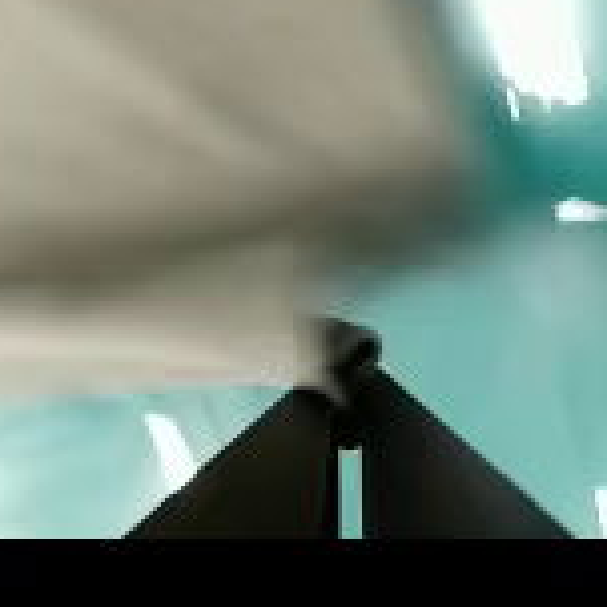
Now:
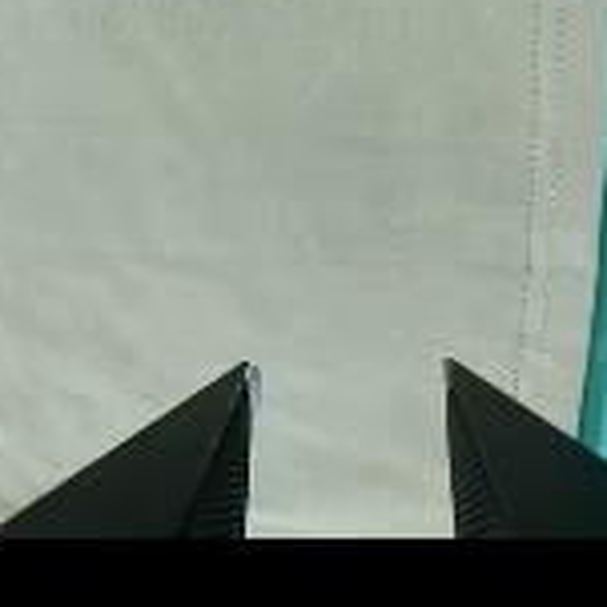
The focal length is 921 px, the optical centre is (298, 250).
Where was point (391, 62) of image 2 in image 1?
out of view
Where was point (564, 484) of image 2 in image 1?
on the gripper
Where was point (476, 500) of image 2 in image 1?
on the gripper
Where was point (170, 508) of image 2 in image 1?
on the gripper
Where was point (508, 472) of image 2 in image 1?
on the gripper
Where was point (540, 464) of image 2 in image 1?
on the gripper
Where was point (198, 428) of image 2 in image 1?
on the gripper
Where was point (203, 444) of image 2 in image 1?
on the gripper
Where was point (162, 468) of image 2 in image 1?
on the gripper
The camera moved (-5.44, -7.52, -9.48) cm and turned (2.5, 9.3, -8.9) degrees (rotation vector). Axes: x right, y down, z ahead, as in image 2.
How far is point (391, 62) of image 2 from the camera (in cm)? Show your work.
Same point in image 1: out of view, so can't triangulate
Estimated depth ≈ 23.9 cm
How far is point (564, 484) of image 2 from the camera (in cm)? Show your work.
Same point in image 1: it moves with the camera, so can't triangulate
Estimated depth ≈ 11.4 cm
